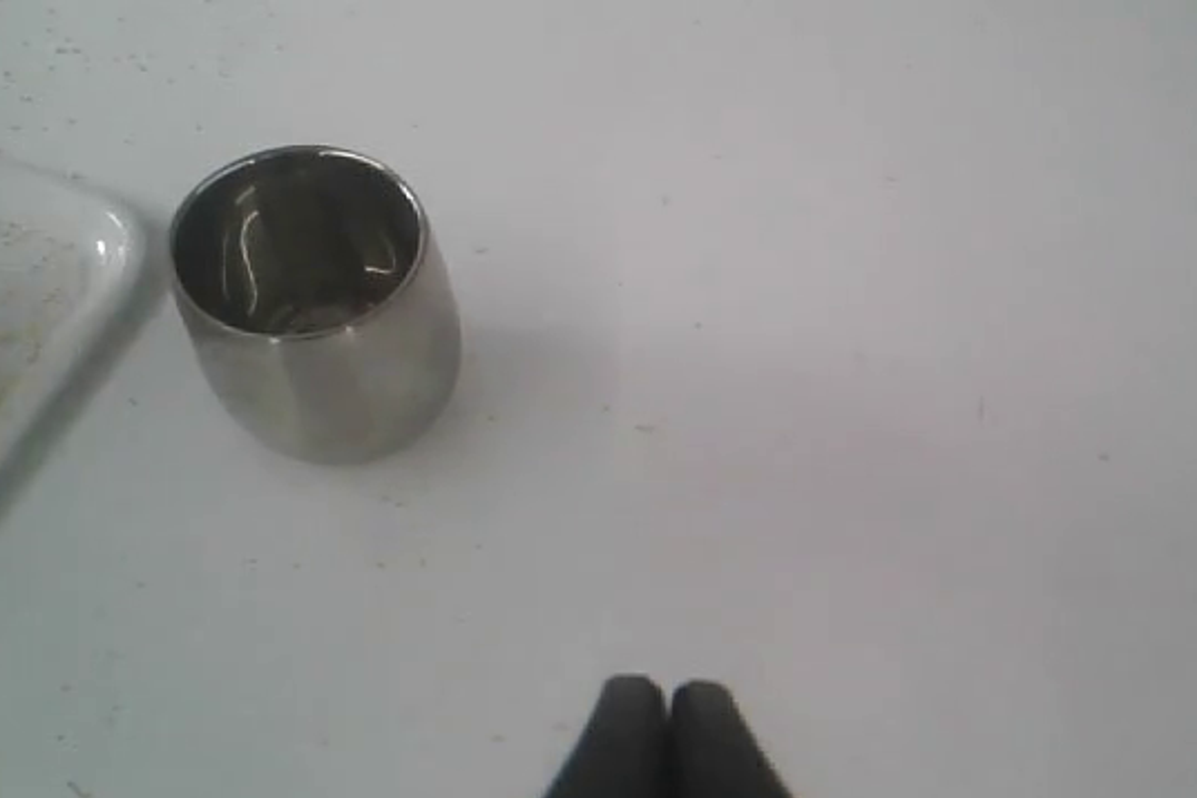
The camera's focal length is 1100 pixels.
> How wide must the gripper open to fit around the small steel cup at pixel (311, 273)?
7.6 centimeters
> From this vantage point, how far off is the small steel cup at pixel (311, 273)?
I'd say 38.5 centimeters.
